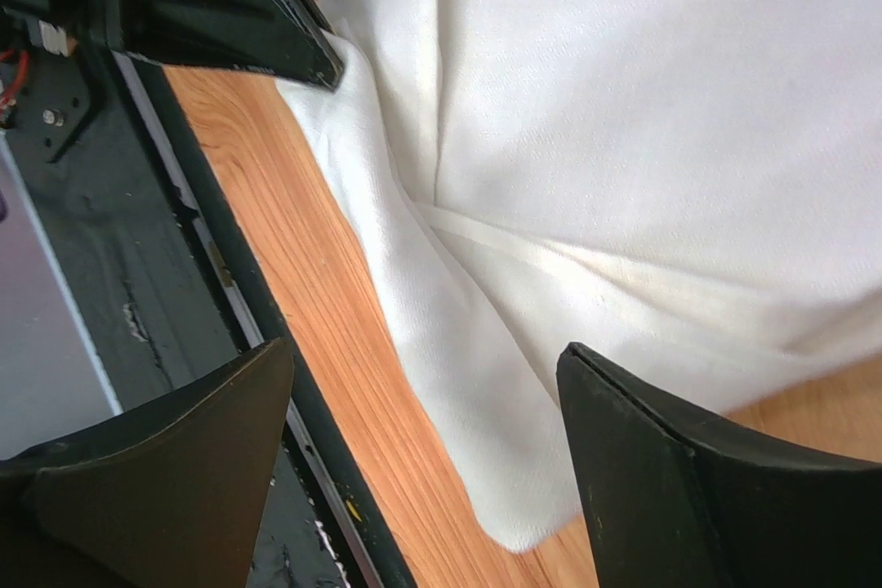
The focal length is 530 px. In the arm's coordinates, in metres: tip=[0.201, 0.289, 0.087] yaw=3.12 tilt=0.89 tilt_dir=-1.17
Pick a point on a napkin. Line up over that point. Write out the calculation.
Napkin: pixel (669, 160)
Going straight down, the gripper lands at: (484, 327)
Gap right in the picture ≈ 0.060 m
Gap up in the picture ≈ 0.059 m
Picture right, in the arm's axes = (cos(yaw), sin(yaw)) = (cos(3.12), sin(3.12)) = (-1.000, 0.022)
Picture up, in the arm's axes = (-sin(yaw), cos(yaw)) = (-0.022, -1.000)
Move = gap right · picture right + gap up · picture up = 0.060 · (-1.000, 0.022) + 0.059 · (-0.022, -1.000) = (-0.061, -0.058) m
New position = tip + move = (0.201, 0.289) + (-0.061, -0.058) = (0.140, 0.231) m
Distance to move = √((-0.061)² + (-0.058)²) = 0.084 m
Lined up already (within 0.02 m)? 0.084 ≥ 0.02, so no
